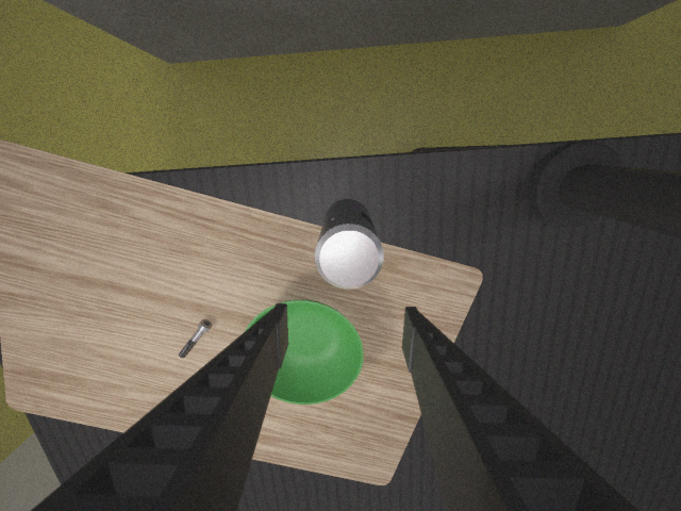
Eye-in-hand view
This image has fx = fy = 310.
Question: the depth at the bowl at pixel (316, 353)?
(a) 41.6 centimetres
(b) 67.7 centimetres
Answer: a

Question: Camera-wise, the can at pixel (348, 246) or the bolt at pixel (196, 336), which is closer?
(a) the can
(b) the bolt
Answer: a

Question: Give the depth of pixel (153, 113) relative to the camera.
(a) 144.3 centimetres
(b) 212.2 centimetres
(c) 98.2 centimetres
(d) 312.0 centimetres
Answer: c

Question: Which sits closer to the camera, pixel (341, 129) or pixel (397, 194), in this frame?
(a) pixel (341, 129)
(b) pixel (397, 194)
Answer: b

Question: is pixel (304, 45) more distant from the lens than pixel (90, 317)
(a) No
(b) Yes
Answer: b

Question: How far is it from the bowl at pixel (316, 353) over to pixel (90, 317)?
(a) 102.4 centimetres
(b) 45.0 centimetres
(c) 67.9 centimetres
(d) 29.9 centimetres
Answer: d

Question: How far is it from the bolt at pixel (196, 336) over to pixel (111, 402)?
(a) 19.1 centimetres
(b) 11.2 centimetres
Answer: a

Question: Please tell me the depth of pixel (111, 402) as seen from the camera.
(a) 45.1 centimetres
(b) 95.8 centimetres
Answer: a

